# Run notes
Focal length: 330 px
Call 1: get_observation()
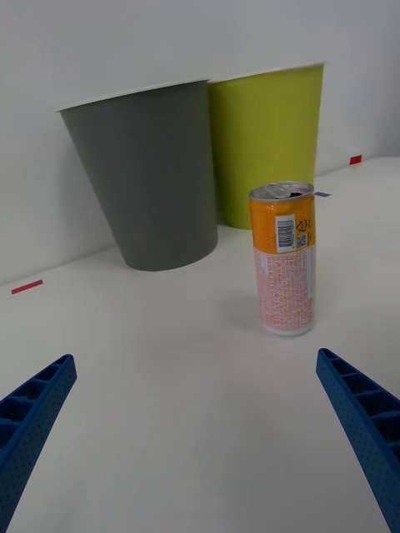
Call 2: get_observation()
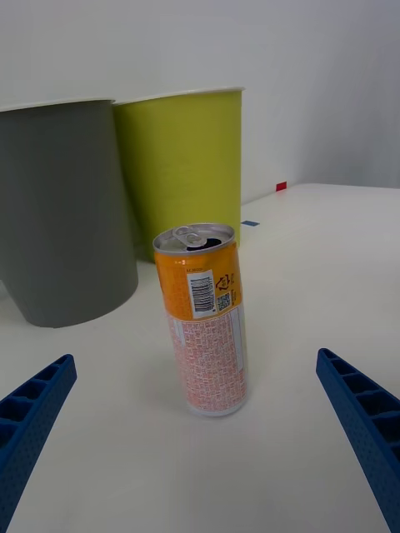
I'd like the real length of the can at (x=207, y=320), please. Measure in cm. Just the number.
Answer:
13.6
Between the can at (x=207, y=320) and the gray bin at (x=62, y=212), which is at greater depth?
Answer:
gray bin
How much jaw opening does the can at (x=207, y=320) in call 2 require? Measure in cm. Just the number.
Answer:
4.9
